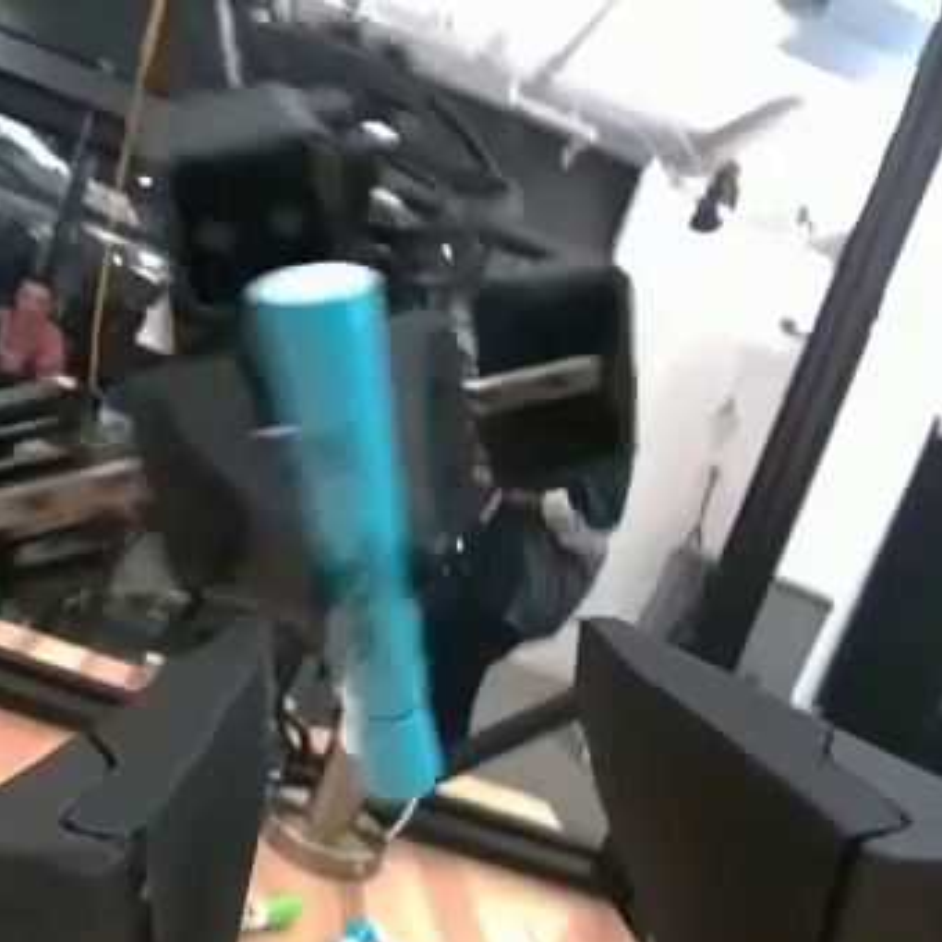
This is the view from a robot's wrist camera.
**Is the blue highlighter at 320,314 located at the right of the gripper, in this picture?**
nope

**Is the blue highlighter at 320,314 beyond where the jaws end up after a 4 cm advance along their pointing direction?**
yep

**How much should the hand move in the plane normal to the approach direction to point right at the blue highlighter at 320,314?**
left by 1.6 cm, then up by 3.5 cm

